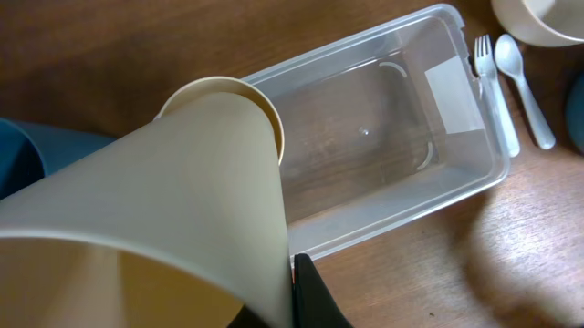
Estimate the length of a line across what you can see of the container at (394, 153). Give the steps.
Actual size ≈ 18.6 cm
Opposite edges: (341, 40), (407, 222)
Size in the image = √((407 − 341)² + (222 − 40)²) = 194 px
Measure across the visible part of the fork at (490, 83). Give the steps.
Actual size ≈ 16.1 cm
Opposite edges: (478, 39), (511, 157)
Size in the image = √((511 − 478)² + (157 − 39)²) = 123 px
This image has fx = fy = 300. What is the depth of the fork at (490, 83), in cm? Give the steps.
Depth = focal length × actual size ÷ size in the image = 300 × 16.1 ÷ 123 = 39.3 cm
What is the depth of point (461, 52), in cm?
29.0
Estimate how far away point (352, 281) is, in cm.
39.3
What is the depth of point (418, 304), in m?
0.398
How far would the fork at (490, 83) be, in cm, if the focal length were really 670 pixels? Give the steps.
Depth = focal length × actual size ÷ size in the image = 670 × 16.1 ÷ 123 = 87.7 cm
